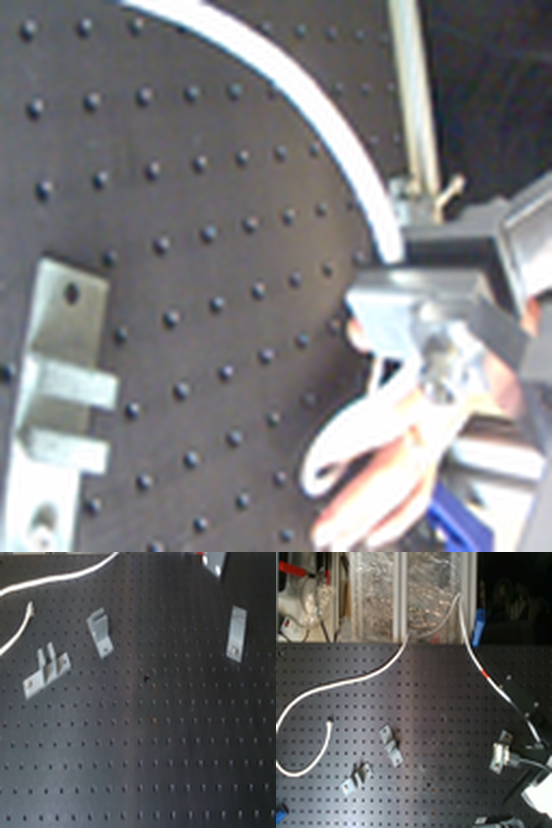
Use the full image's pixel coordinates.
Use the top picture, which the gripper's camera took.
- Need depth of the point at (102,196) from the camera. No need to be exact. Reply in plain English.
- Along the camera's viewing axis, the point at (102,196) is 22 centimeters out.
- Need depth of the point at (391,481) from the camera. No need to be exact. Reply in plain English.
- Along the camera's viewing axis, the point at (391,481) is 30 centimeters out.
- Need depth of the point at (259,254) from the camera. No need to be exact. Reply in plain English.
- Along the camera's viewing axis, the point at (259,254) is 28 centimeters out.
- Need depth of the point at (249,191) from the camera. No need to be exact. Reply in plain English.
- Along the camera's viewing axis, the point at (249,191) is 27 centimeters out.
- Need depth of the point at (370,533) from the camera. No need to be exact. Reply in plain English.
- Along the camera's viewing axis, the point at (370,533) is 32 centimeters out.
